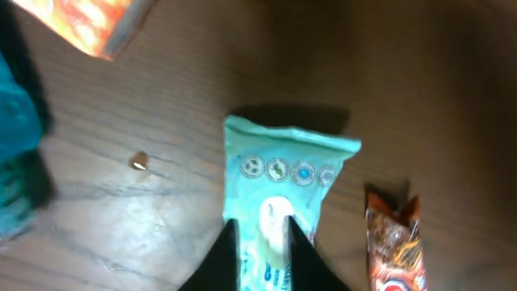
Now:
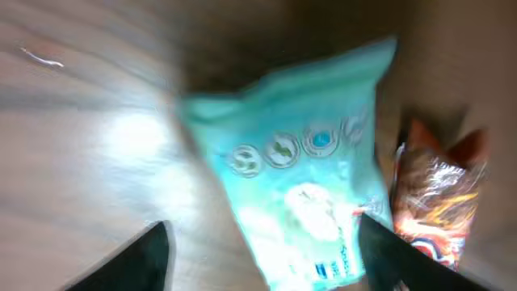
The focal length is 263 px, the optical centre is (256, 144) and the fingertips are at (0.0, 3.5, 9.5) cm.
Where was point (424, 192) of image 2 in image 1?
[385, 242]
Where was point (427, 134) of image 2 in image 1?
[380, 201]
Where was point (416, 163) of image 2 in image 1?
[376, 222]
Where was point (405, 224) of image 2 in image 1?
[378, 267]
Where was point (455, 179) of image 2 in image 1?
[400, 232]
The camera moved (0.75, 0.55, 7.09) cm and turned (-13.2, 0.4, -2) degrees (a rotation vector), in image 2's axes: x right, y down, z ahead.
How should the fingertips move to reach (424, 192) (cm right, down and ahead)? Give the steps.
Same point in image 1: (385, 242)
Lens distortion: small
Without the rotation = (385, 242) rotated by (13.2, -0.4, 2) degrees = (373, 181)
Shift in x = 373 - 424 = -51 px
Pixels from centre = 373 - 256 = 117 px
Depth = (focal length * move right - pixels from centre * move ahead) / shift = (263 * 0.75 - 117 * 7.09) / (-51) = (197.25 - 829.53) / (-51) = -632.28 / (-51) = 12.4 cm
Right of the camera = (x - centre x) * depth / focal length = (424 - 256) * 12.4 / 263 = 7.9 cm
Down from the camera = (y - centre y) * depth / focal length = (192 - 144) * 12.4 / 263 = 2.3 cm
Offset = (right, down, depth) - fingertips = (7.9, 2.3, 12.4) - (0.0, 3.5, 9.5) = (7.9, -1.2, 2.9) cm
Between the fingers? no
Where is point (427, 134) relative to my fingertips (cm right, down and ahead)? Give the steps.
Same point in image 1: (380, 201)
Lens distortion: small
Without the rotation = (380, 201) rotated by (13.2, -0.4, 2) degrees = (374, 144)
Shift in x = 374 - 427 = -53 px
Pixels from centre = 374 - 256 = 118 px
Depth = (focal length * move right - pixels from centre * move ahead) / shift = (263 * 0.75 - 118 * 7.09) / (-53) = (197.25 - 836.62) / (-53) = -639.37 / (-53) = 12.1 cm
Right of the camera = (x - centre x) * depth / focal length = (427 - 256) * 12.1 / 263 = 7.9 cm
Down from the camera = (y - centre y) * depth / focal length = (134 - 144) * 12.1 / 263 = -0.5 cm
Offset = (right, down, depth) - fingertips = (7.9, -0.5, 12.1) - (0.0, 3.5, 9.5) = (7.9, -4.0, 2.6) cm
Between the fingers? no
